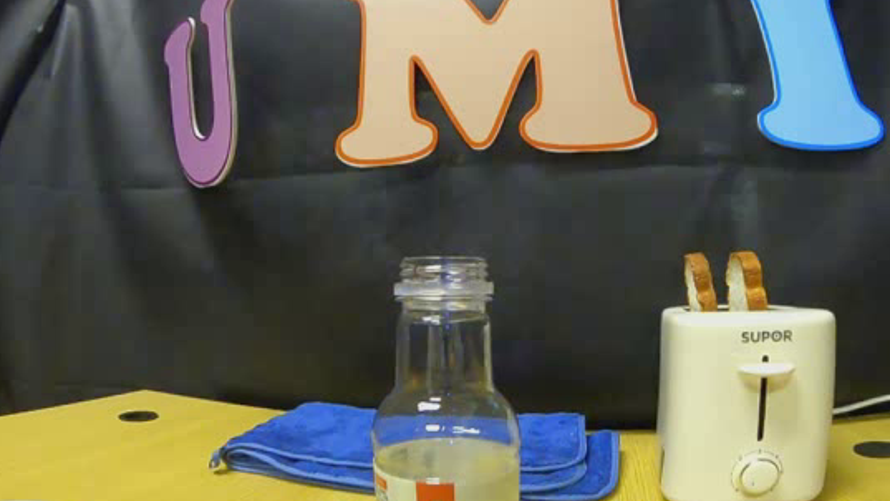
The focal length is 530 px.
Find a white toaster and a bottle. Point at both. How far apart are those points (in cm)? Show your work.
White toaster: pixel (746, 359), depth ≈ 32.0 cm
Bottle: pixel (445, 417), depth ≈ 19.4 cm
Gap across the image ≈ 18.7 cm
Depth gap = 32.0 - 19.4 = 12.6 cm
Total distance = √(gap across the image² + depth gap²) = √(18.7² + 12.6²) = 22.5 cm
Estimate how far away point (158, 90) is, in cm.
67.4
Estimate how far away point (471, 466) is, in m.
0.19
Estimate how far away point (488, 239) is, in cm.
58.5
